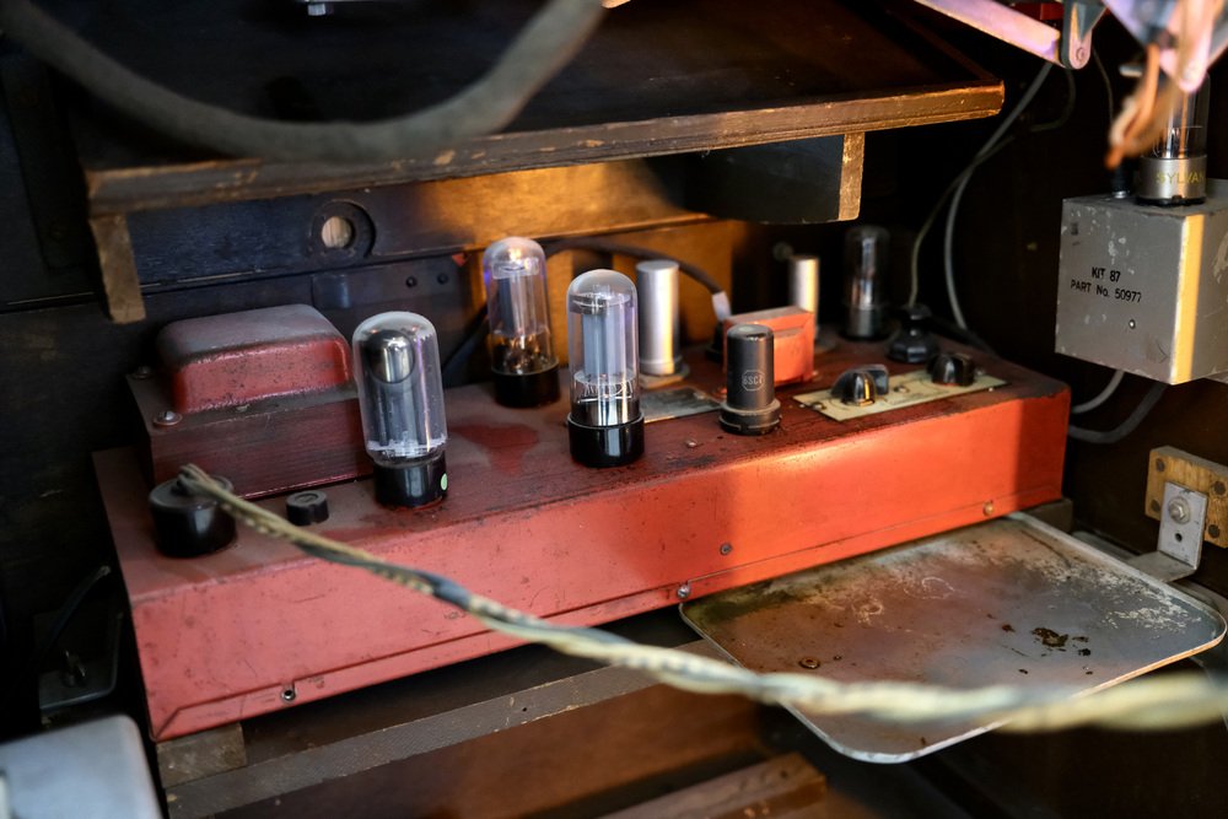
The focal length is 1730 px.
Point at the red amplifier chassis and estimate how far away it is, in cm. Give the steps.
Pixel: (569, 535)
Endpoints: (134, 624), (1062, 425)
Apparent size = √((1062 - 134)² + (624 - 425)²) = 949 px
Real size ≈ 42.1 cm
Distance from the camera = focal length × real size / apparent size = 1730 × 42.1 / 949 = 76.7 cm
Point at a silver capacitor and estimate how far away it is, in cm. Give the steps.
Pixel: (658, 317)
Endpoints: (656, 259), (661, 375)
Apparent size = √((661 - 656)² + (375 - 259)²) = 116 px
Real size ≈ 5.8 cm
Distance from the camera = focal length × real size / apparent size = 1730 × 5.8 / 116 = 86.5 cm
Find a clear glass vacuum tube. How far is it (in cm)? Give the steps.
Pixel: (604, 371)
Endpoints: (599, 270), (607, 464)
Apparent size = √((607 - 599)² + (464 - 270)²) = 194 px
Real size ≈ 8.9 cm
Distance from the camera = focal length × real size / apparent size = 1730 × 8.9 / 194 = 79.4 cm
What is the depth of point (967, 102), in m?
0.79
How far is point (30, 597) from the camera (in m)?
0.84
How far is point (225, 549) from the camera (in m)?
0.72
